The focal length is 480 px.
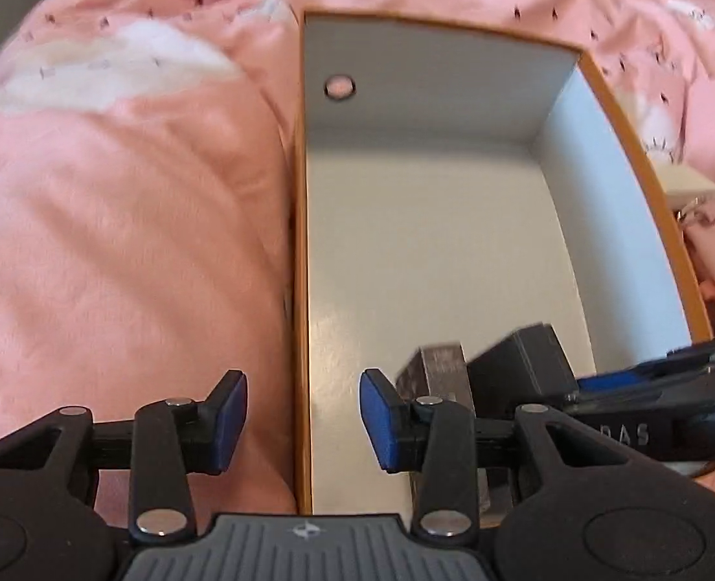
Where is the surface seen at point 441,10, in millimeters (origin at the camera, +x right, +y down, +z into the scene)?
(108, -329, 498)

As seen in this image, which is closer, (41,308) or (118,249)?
(41,308)

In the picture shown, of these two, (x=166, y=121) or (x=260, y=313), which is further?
(x=166, y=121)

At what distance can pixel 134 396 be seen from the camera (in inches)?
5.79

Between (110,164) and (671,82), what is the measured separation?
61.2 cm

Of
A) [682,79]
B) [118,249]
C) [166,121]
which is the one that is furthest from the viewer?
[682,79]

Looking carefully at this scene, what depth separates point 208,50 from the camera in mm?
331

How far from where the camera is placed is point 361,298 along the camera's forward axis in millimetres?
318

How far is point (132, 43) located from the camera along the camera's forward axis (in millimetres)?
334

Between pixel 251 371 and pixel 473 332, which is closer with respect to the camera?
pixel 251 371

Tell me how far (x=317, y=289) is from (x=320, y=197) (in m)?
0.074

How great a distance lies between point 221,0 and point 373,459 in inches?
19.89

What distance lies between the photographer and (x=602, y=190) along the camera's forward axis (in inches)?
12.06

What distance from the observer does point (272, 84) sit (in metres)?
0.374

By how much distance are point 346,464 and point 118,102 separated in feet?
0.867

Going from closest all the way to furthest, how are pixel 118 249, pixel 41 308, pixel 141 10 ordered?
pixel 41 308
pixel 118 249
pixel 141 10

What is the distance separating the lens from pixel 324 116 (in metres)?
0.357

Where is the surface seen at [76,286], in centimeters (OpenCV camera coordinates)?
(-10.9, -0.1, 16.6)

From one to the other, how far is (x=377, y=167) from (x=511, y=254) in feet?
0.400

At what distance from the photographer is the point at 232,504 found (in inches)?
5.98

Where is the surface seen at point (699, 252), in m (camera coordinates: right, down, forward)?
(0.302, -0.029, 0.344)

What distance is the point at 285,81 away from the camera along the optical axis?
14.79 inches

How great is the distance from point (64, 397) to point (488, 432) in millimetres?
129
